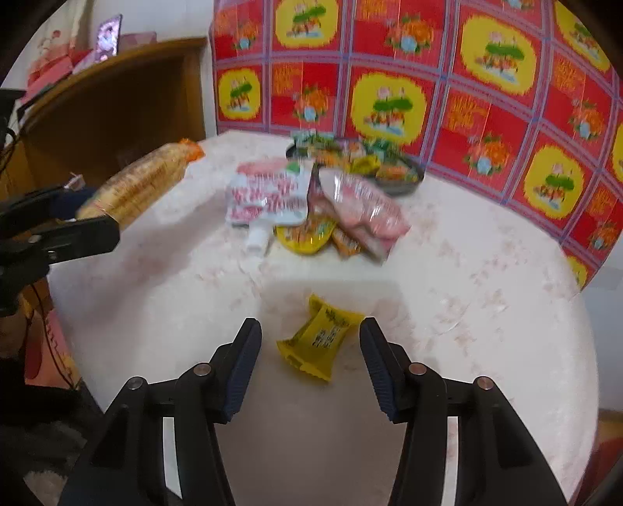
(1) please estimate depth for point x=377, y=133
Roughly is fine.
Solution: Somewhere near 33 cm.
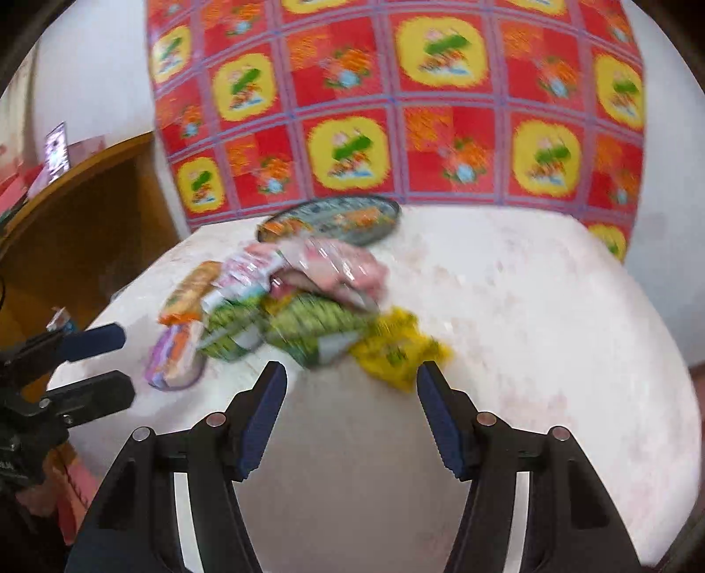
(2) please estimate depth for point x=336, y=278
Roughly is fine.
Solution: Somewhere near 15 cm.
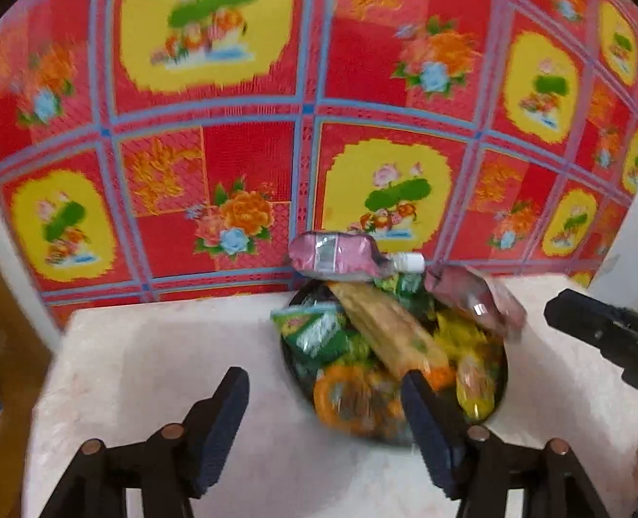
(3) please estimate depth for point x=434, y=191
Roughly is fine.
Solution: Somewhere near 24 cm.
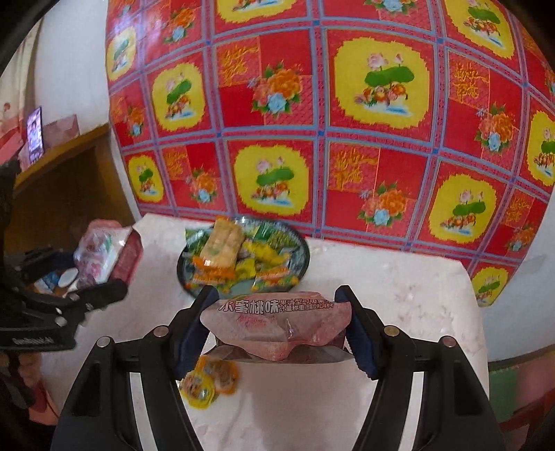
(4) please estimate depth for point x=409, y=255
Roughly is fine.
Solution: Somewhere near 27 cm.
